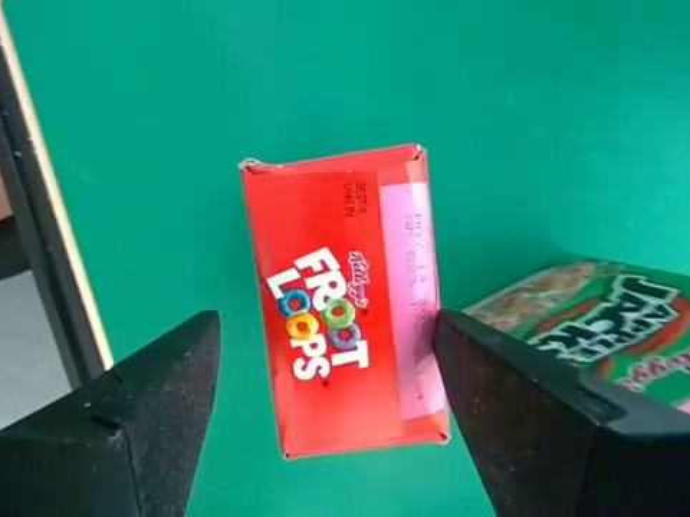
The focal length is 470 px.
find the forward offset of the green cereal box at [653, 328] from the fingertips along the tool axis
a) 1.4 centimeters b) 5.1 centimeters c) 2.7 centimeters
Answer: c
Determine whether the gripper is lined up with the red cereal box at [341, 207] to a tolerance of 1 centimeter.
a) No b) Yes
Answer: a
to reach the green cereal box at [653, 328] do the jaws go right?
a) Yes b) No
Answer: a
